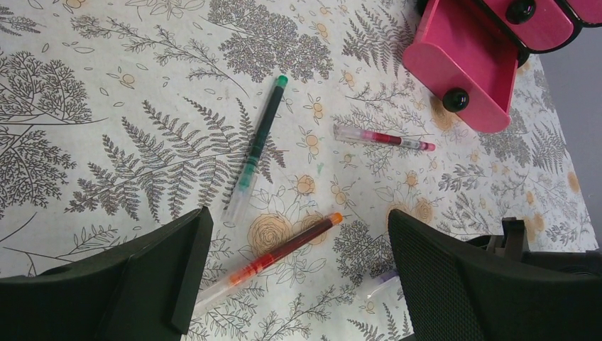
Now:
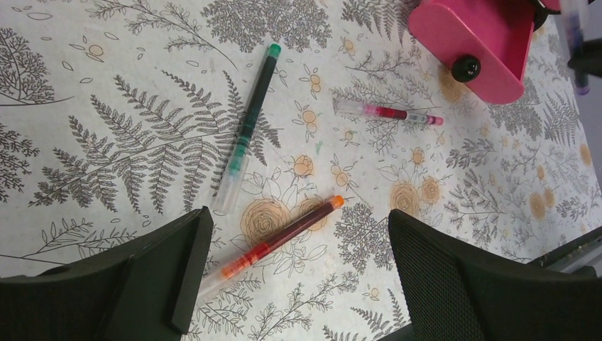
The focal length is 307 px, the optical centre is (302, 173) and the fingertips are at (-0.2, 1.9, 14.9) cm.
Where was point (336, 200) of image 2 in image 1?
[335, 217]
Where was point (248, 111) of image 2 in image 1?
[257, 134]
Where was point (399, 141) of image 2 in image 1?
[394, 164]
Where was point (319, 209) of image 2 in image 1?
[320, 224]
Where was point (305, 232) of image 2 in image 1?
[306, 246]
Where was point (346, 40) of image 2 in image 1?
[346, 72]
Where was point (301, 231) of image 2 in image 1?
[302, 244]
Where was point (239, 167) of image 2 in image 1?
[248, 183]
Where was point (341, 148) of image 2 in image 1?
[340, 169]
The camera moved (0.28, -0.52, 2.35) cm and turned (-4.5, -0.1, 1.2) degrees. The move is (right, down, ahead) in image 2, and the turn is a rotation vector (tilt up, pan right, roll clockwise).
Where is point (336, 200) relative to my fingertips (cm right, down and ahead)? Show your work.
Match in image 1: (335, 217)
Lens distortion: small
Corrected for the turn = (335, 217) rotated by (4.5, 0.1, -1.2) degrees = (336, 192)
Parallax in y = 192 - 200 = -8 px, too small to triangulate
Estimated depth ~ 25.0 cm
Right of the camera = (x - centre x) * depth / focal length = (336 - 302) * 25.0 / 307 = 2.8 cm
Down from the camera = (y - centre y) * depth / focal length = (200 - 173) * 25.0 / 307 = 2.2 cm
From the fingertips = (right, down, depth) - fingertips = (2.8, 2.2, 25.0) - (-0.2, 1.9, 14.9) = (3.0, 0.3, 10.1) cm
If I closed now, would that point be between the fingertips? no
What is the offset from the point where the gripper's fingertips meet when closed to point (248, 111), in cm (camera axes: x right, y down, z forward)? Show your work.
Match in image 1: (257, 134)
Lens distortion: small
Corrected for the turn = (257, 134) rotated by (4.5, 0.1, -1.2) degrees = (256, 110)
Parallax in x = 256 - 248 = 8 px, too small to triangulate
Estimated depth ~ 22.7 cm
Right of the camera = (x - centre x) * depth / focal length = (248 - 302) * 22.7 / 307 = -4.0 cm
Down from the camera = (y - centre y) * depth / focal length = (111 - 173) * 22.7 / 307 = -4.6 cm
From the fingertips = (right, down, depth) - fingertips = (-4.0, -4.6, 22.7) - (-0.2, 1.9, 14.9) = (-3.8, -6.5, 7.8) cm
If I closed now, would that point be between the fingertips? no
